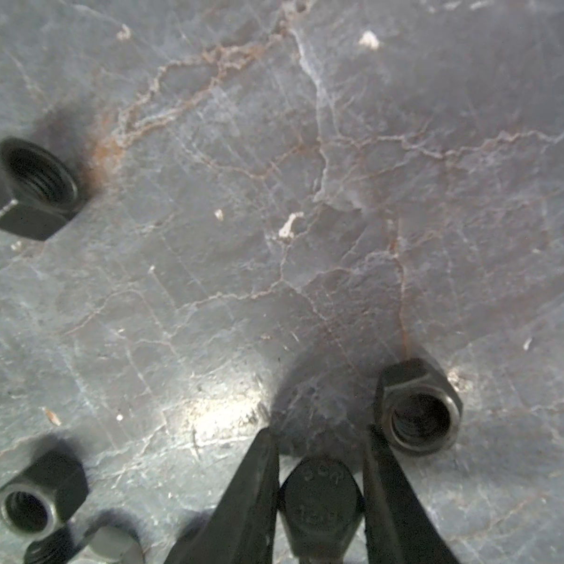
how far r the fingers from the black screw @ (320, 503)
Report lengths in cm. 1.2
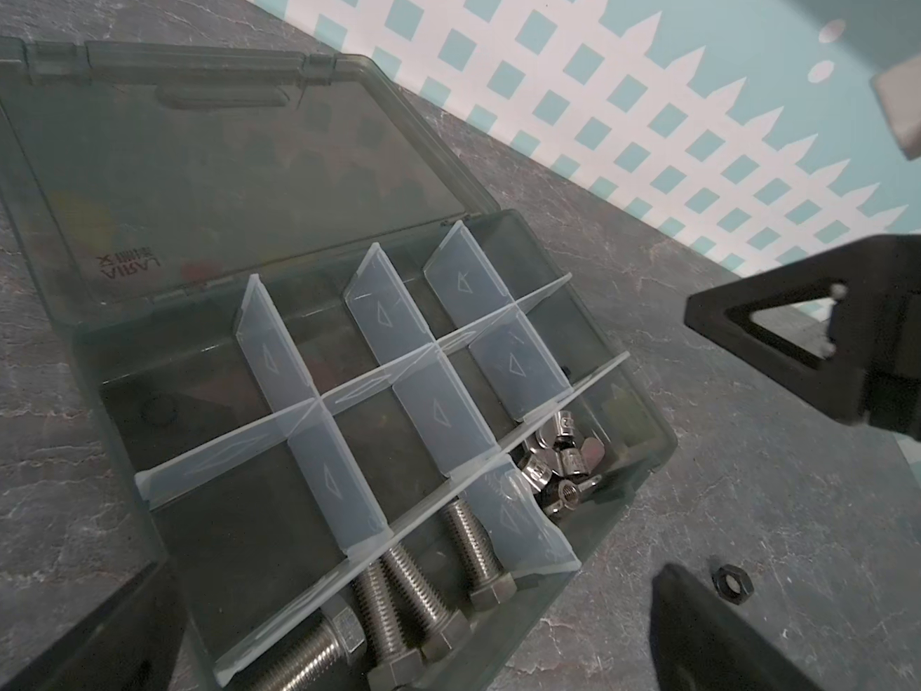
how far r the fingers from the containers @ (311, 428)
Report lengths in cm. 12.9
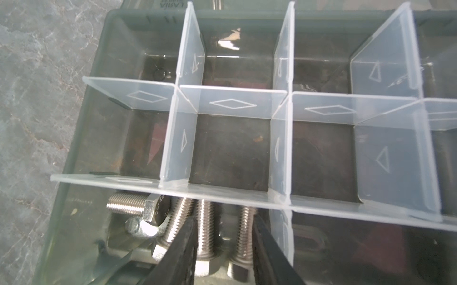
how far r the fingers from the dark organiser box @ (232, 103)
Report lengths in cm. 8.1
